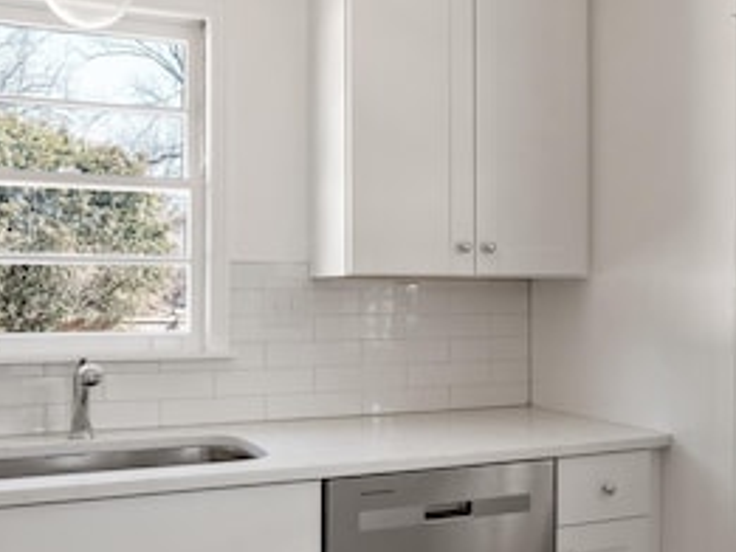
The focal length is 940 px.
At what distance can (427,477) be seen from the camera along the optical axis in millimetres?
2213

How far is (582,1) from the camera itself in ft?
9.36

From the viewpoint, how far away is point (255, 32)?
9.30ft

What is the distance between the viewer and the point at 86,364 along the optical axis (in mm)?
2523

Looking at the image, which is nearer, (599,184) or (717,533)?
(717,533)

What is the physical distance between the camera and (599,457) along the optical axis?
95.8 inches

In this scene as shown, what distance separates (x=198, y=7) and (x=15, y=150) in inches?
26.1

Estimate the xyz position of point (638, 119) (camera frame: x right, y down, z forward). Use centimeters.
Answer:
(77, -44, 267)

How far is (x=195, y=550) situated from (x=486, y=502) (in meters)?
0.72

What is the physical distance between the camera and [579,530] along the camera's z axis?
2402 mm

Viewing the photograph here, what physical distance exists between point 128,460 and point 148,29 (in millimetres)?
1238

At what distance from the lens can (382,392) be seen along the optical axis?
9.69 feet

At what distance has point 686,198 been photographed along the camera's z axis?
8.14 feet

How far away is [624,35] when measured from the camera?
2.75 metres

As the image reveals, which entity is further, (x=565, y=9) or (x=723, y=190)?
(x=565, y=9)

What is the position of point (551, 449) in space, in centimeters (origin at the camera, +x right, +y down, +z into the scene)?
(47, 44, 235)

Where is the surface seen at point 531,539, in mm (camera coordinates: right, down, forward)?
(414, 668, 2332)

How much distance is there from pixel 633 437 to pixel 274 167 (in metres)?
1.30

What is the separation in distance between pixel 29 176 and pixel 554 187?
4.92 ft

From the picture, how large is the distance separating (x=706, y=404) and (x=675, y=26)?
1012 millimetres
